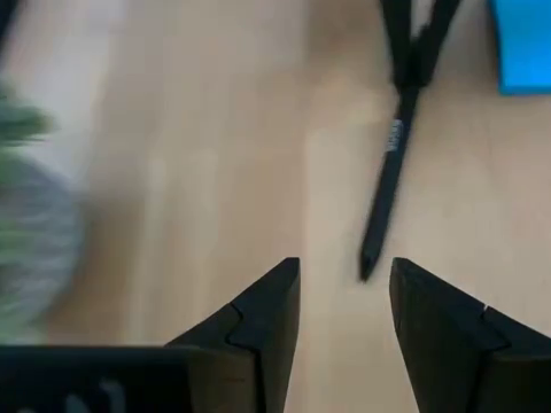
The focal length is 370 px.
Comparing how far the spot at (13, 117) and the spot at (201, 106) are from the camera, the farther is the spot at (201, 106).
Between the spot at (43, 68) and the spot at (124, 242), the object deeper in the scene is the spot at (43, 68).
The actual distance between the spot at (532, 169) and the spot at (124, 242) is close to 0.211 m.
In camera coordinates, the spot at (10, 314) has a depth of 0.145 m.
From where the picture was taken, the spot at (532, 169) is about 0.162 m away.
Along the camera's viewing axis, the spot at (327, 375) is 0.156 m out.
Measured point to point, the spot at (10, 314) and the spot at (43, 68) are 0.223 m apart.
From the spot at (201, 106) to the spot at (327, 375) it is 0.171 m.
